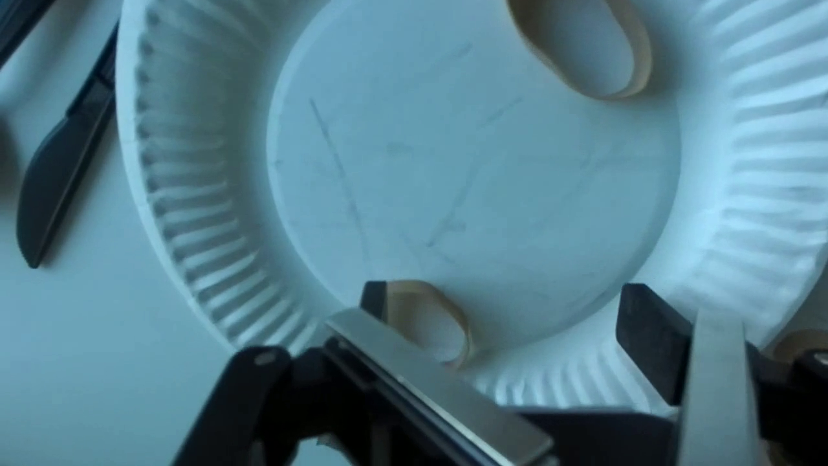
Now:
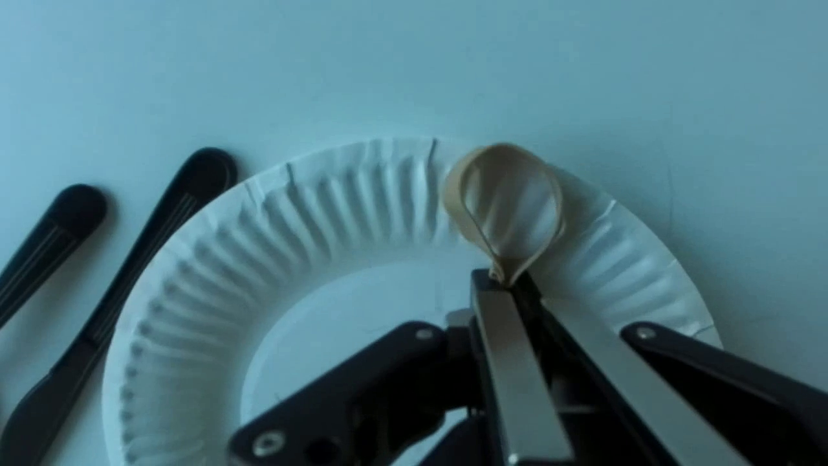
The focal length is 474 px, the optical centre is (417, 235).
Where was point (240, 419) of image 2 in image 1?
[257, 179]
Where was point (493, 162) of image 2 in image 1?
out of view
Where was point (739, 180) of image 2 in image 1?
out of view
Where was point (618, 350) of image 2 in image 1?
on the gripper
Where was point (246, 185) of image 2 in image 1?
out of view
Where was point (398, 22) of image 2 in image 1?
out of view
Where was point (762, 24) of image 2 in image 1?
out of view
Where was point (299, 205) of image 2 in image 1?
out of view
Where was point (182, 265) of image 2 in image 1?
out of view
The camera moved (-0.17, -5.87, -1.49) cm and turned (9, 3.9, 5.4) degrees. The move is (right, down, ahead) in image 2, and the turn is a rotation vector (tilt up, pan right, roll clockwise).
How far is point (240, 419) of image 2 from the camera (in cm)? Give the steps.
In image 1: (257, 179)
Lens distortion: small
With the camera's turn undone = (257, 179) rotated by (-9, -3.9, -5.4) degrees = (220, 270)
Parallax in y = 270 - 419 = -149 px
Pixels from centre = 270 - 235 = 35 px
Depth = (focal length · move down - pixels from centre · move ahead) / parallax = (474 · (-5.87) - 35 · (-1.49)) / (-149) = (-2782.38 - (-52.15)) / (-149) = -2730.23 / (-149) = 18.3 cm
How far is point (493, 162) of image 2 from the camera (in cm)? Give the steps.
In image 1: out of view, so can't triangulate
Estimated depth ≈ 14.7 cm
